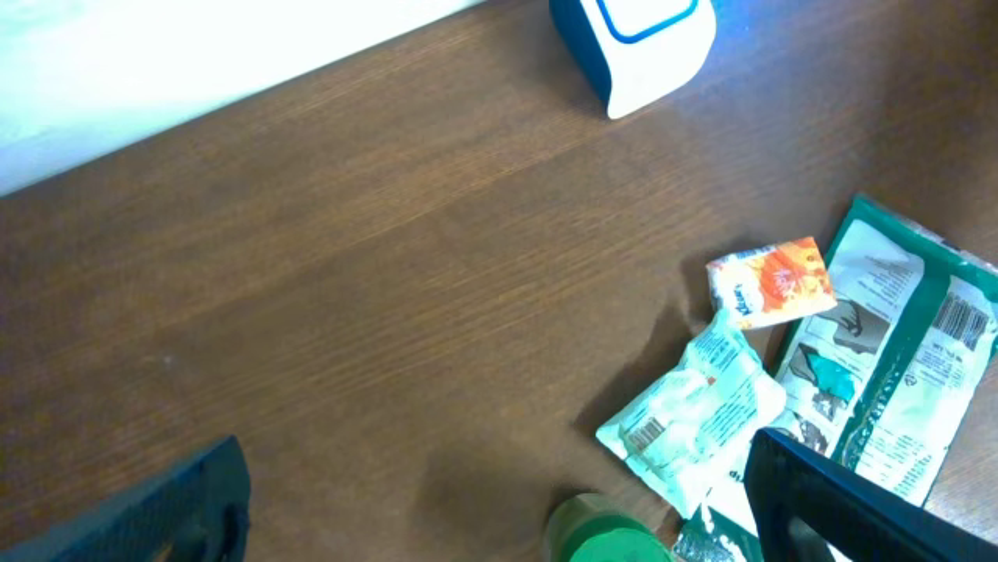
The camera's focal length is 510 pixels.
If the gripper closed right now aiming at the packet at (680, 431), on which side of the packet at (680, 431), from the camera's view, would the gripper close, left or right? left
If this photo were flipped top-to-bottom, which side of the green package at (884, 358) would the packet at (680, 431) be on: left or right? left
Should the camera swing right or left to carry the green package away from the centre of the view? left
